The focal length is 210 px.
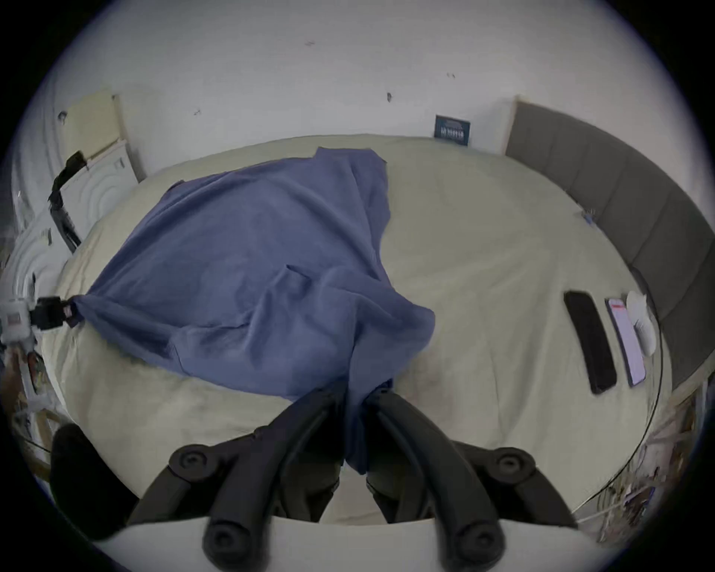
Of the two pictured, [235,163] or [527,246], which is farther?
[235,163]

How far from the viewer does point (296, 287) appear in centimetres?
18.9

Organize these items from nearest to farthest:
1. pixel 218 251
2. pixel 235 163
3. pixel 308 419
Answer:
1. pixel 308 419
2. pixel 218 251
3. pixel 235 163

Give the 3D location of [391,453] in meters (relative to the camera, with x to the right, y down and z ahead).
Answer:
(0.012, 0.060, 0.060)

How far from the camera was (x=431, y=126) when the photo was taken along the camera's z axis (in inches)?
29.81

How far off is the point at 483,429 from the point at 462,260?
0.610 ft

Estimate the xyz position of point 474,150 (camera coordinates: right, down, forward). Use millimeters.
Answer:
(489, -571, 680)

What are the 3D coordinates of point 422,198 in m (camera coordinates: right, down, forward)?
(0.109, -0.148, 0.326)

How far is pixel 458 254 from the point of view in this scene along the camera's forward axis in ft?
0.792

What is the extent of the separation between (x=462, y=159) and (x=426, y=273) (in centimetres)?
52.5

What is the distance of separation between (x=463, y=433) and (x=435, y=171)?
48.5 centimetres

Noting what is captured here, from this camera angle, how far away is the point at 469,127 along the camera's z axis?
727mm

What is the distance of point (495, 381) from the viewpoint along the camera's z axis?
0.480 ft

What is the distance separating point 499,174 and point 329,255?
0.561 m

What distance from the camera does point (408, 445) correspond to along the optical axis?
5.2 centimetres

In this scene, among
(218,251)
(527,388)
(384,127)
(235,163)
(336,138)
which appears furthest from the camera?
(384,127)

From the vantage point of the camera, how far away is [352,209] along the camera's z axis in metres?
0.251

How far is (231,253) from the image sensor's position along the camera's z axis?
222 millimetres

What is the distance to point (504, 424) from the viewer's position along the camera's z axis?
121 mm

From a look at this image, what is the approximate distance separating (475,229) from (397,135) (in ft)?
2.657

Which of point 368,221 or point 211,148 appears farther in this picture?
point 211,148

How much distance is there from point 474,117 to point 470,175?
65.8 cm

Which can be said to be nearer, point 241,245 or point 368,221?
point 241,245
